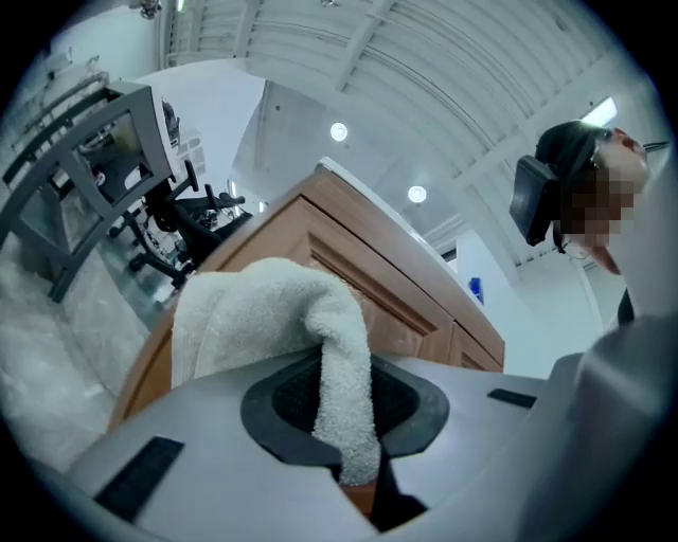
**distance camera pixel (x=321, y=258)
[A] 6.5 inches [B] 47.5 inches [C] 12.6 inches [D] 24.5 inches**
[A]

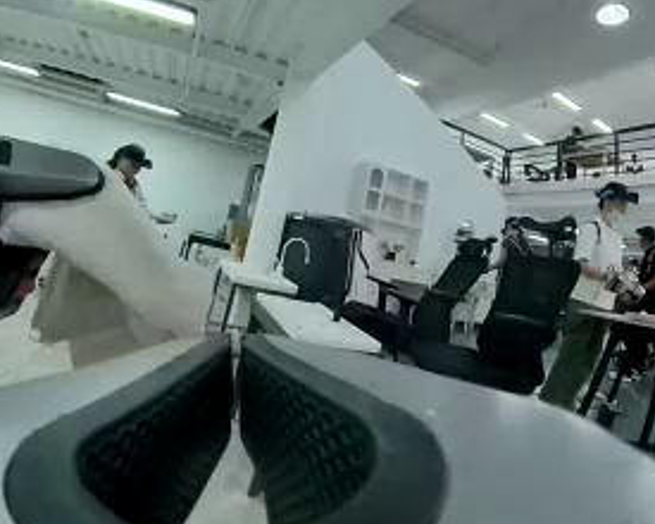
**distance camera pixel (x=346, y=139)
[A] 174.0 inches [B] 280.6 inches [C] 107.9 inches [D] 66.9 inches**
[A]

